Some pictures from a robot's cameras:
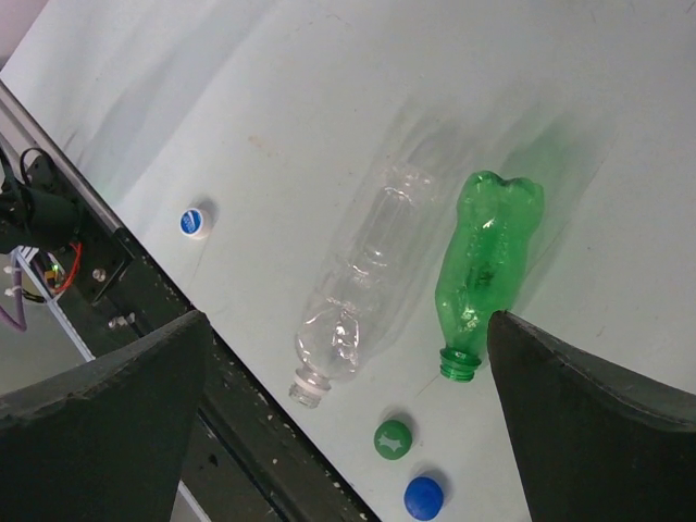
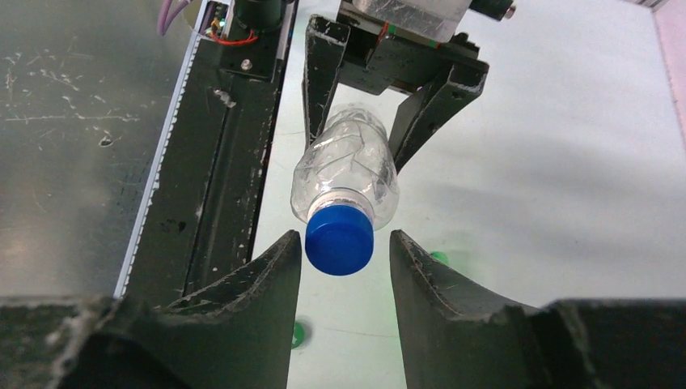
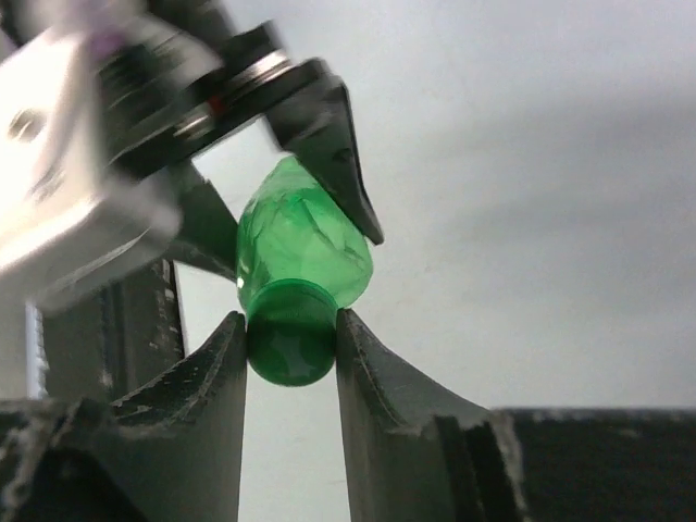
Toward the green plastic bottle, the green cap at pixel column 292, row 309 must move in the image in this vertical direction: up.
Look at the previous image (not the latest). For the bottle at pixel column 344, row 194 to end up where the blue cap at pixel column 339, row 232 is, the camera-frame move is 0 centimetres left, 2 centimetres down and 2 centimetres back.
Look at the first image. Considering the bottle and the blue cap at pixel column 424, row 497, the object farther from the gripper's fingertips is the blue cap.
